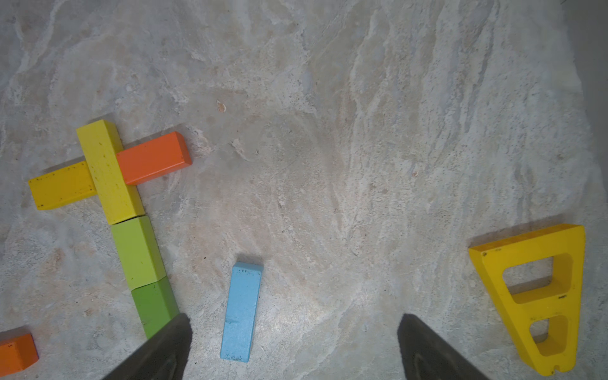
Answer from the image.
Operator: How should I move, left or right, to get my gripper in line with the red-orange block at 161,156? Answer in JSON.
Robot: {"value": "left"}
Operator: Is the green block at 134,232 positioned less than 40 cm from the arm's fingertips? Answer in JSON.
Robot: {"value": true}
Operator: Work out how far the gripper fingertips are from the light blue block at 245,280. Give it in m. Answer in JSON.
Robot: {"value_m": 0.121}
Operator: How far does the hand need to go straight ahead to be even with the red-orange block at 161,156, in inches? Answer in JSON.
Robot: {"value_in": 5.3}
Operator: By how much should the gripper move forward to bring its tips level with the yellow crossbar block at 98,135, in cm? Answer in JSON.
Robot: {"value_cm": 14.4}
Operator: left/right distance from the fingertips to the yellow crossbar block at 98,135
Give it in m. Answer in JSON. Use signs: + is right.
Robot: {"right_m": -0.189}
